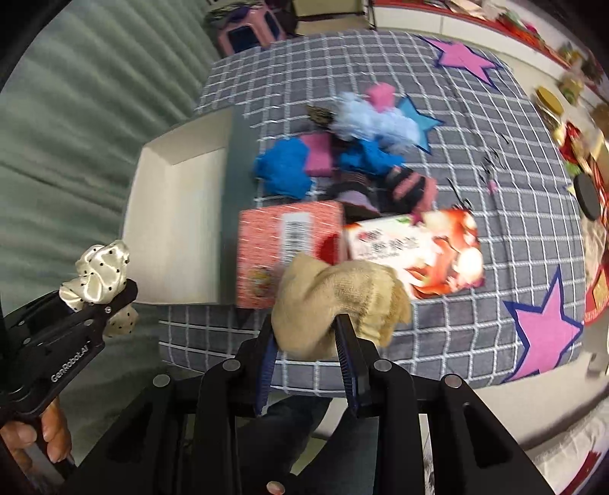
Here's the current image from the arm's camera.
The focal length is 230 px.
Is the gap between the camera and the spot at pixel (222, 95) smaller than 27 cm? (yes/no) No
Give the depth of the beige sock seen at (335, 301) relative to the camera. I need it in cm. Roughly 11 cm
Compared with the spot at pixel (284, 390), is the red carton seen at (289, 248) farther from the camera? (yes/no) No
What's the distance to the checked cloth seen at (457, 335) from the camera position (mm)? Roughly 248 mm
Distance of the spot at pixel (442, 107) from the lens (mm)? Roughly 300 mm
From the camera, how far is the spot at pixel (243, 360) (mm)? Roughly 81 mm
